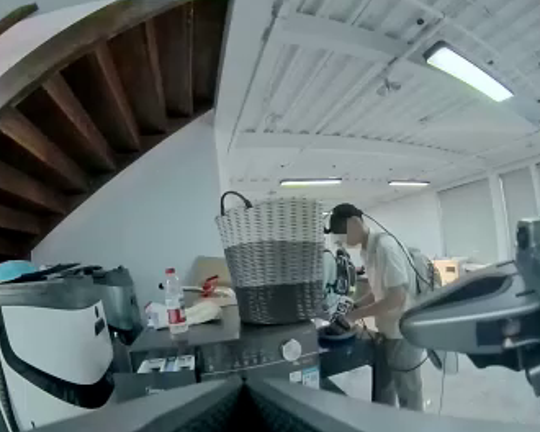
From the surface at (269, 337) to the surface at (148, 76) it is 1.59 m.
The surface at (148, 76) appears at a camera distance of 1.34 m.
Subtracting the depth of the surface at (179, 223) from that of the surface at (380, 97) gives 0.45 m.
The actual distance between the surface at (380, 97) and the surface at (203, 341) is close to 2.82 m.
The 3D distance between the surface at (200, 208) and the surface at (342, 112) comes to 1.95 m.
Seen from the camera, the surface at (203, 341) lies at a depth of 0.64 m.
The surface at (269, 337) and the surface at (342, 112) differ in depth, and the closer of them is the surface at (269, 337).
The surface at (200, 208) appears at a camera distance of 2.13 m.
